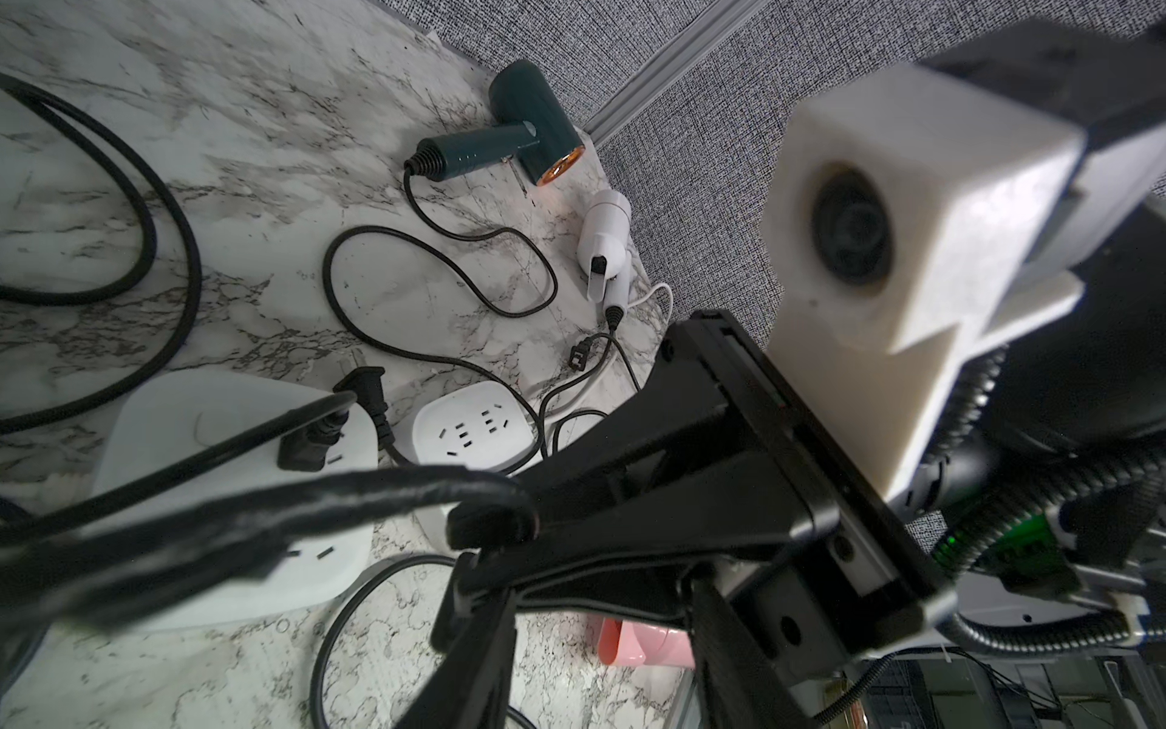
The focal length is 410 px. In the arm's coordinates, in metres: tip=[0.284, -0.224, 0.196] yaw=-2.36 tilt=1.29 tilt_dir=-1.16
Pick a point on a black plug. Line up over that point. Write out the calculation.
Black plug: at (370, 396)
Where the gripper would land: (566, 606)
Gap right in the image ~ -0.012 m
Gap up in the image ~ 0.113 m
Image right, in the arm's axes = (cos(yaw), sin(yaw)) = (cos(-2.36), sin(-2.36)) = (-0.710, -0.704)
Image up, in the arm's axes = (-sin(yaw), cos(yaw)) = (0.704, -0.710)
Move = gap right * image right + gap up * image up = -0.012 * (-0.710, -0.704) + 0.113 * (0.704, -0.710) = (0.088, -0.072) m
New position = tip + move = (0.284, -0.224) + (0.088, -0.072) = (0.372, -0.296) m
Length of the move = sqrt(0.088**2 + (-0.072)**2) = 0.114 m
Lined up before moving (within 0.02 m)? 0.114 >= 0.02, so no
